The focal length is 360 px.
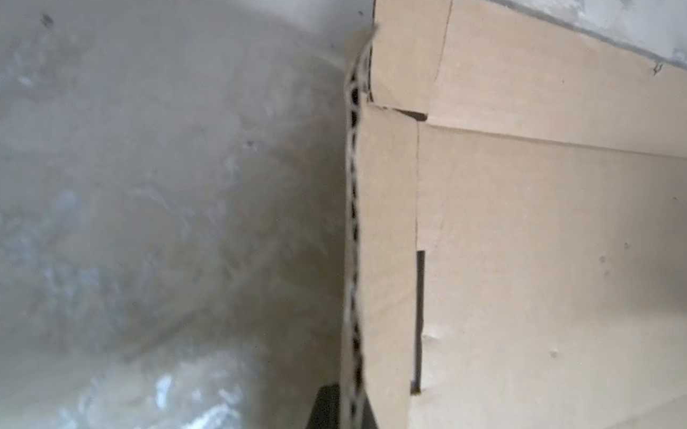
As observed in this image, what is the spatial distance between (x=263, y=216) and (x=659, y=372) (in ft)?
0.915

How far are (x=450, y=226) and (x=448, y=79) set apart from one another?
0.060 metres

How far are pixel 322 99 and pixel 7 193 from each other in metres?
0.102

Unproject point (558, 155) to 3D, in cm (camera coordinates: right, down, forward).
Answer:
(11.6, -3.0, 19.2)

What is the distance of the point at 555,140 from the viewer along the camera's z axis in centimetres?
19.0

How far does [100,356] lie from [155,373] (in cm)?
1.7

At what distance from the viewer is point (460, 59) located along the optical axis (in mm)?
151

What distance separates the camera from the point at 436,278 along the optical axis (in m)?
0.159

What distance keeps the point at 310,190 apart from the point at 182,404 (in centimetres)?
8.1

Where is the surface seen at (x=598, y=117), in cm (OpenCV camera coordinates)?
(14.4, -5.2, 20.0)

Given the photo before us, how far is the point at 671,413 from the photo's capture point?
0.811 feet

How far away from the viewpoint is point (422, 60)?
0.460ft

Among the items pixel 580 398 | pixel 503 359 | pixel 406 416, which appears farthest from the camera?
pixel 580 398

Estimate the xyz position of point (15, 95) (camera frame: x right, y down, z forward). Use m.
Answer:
(-0.094, -0.032, 0.100)

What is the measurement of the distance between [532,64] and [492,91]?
0.027 m

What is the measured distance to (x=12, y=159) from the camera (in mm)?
100

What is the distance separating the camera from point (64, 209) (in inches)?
4.16

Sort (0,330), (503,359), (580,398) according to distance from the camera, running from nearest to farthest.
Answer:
(0,330), (503,359), (580,398)

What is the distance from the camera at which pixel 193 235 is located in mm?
121

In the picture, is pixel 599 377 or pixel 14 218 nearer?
pixel 14 218

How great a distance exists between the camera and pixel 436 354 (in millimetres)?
160

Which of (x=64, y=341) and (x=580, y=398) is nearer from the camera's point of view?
(x=64, y=341)

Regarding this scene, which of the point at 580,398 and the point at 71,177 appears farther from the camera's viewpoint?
the point at 580,398
